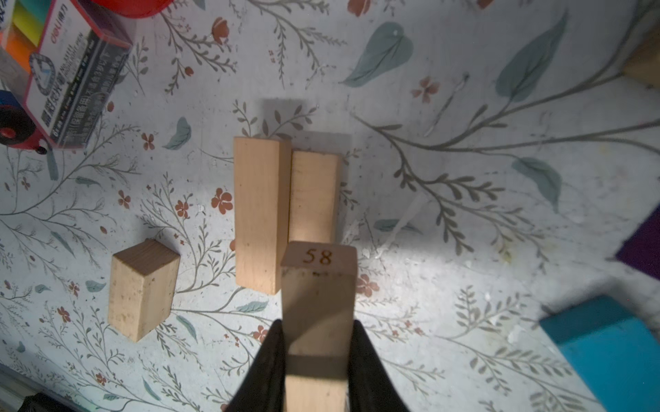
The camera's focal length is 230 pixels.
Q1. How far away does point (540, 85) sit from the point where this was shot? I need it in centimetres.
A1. The camera is 9.5 cm from point (540, 85).

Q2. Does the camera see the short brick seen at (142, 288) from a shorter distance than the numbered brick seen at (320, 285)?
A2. No.

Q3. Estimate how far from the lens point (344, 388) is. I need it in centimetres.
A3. Somewhere near 8.4 cm.

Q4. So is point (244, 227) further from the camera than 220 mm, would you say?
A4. No.

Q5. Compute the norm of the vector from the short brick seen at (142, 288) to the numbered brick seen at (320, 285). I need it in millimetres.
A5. 147 mm

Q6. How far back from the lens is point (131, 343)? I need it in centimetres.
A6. Somewhere near 22.3 cm.

